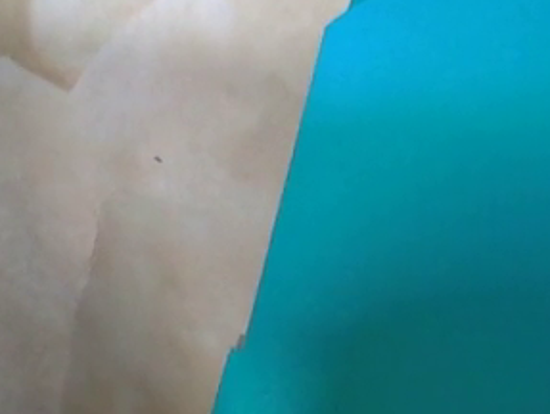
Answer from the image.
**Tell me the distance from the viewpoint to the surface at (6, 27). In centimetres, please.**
11.3 cm

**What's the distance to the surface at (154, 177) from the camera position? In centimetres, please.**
9.8 cm

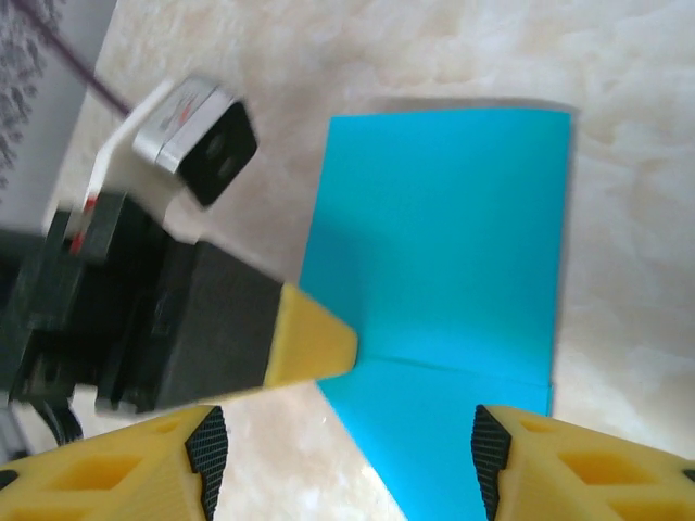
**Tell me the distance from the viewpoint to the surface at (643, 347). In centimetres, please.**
13.7 cm

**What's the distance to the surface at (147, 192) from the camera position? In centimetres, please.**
17.1 cm

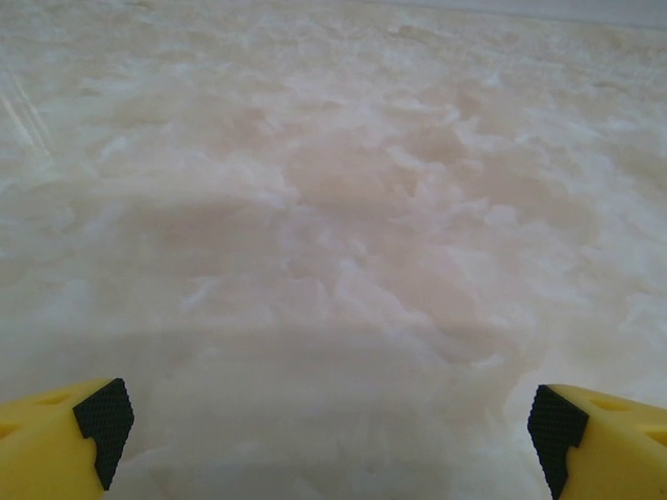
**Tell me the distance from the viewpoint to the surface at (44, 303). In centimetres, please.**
15.7 cm

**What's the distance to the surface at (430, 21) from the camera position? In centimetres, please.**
35.0 cm

